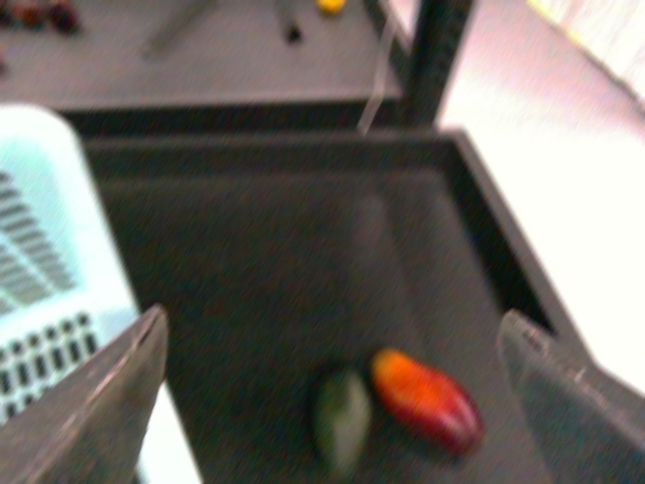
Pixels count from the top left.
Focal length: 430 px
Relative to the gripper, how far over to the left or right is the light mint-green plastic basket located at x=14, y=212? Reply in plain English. Compared with the fingertips, the light mint-green plastic basket located at x=14, y=212 sits off to the side by 7.7 inches to the left.
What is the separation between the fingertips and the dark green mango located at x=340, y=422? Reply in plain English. Distance from the fingertips to the dark green mango located at x=340, y=422: 13.9 inches.
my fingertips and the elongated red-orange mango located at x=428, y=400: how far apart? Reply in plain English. The elongated red-orange mango located at x=428, y=400 lies roughly 14.8 inches from the fingertips.
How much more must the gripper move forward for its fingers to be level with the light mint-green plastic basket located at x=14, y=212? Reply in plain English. Along where the gripper points, the separation between its tips and the light mint-green plastic basket located at x=14, y=212 is 6.8 inches.
